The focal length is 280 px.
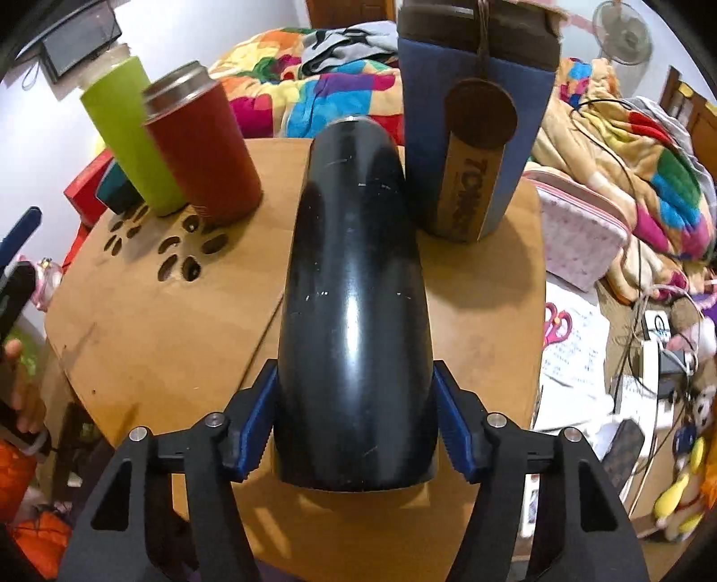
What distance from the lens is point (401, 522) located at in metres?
0.10

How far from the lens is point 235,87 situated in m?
0.42

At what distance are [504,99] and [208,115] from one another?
16.3 cm

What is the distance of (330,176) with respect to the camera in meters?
0.13

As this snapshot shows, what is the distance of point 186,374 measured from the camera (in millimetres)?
149

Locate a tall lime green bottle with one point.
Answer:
[130, 130]

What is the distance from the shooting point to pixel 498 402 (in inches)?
5.04

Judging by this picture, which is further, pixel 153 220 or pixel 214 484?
pixel 153 220

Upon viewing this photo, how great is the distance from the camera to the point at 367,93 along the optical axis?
368 mm

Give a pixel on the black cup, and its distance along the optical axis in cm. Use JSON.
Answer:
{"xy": [354, 314], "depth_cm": 9.5}

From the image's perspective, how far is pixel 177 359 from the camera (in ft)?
0.51

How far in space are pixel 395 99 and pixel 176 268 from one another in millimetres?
406

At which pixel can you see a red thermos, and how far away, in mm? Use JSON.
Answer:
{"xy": [202, 152], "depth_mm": 144}

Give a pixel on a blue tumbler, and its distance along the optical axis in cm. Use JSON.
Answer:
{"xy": [475, 134], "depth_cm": 9.7}

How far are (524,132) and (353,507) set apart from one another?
19.8cm

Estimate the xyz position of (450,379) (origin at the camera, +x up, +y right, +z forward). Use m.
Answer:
(-0.031, 0.037, 0.097)

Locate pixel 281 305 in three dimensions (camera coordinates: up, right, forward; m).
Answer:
(-0.005, -0.044, 0.168)

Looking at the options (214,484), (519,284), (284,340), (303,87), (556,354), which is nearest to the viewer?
(214,484)

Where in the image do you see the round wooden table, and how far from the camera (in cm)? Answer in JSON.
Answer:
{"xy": [148, 340], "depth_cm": 16.3}

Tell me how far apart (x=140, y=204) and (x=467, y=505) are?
0.42 m

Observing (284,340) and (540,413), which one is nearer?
(284,340)

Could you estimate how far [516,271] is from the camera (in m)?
0.16
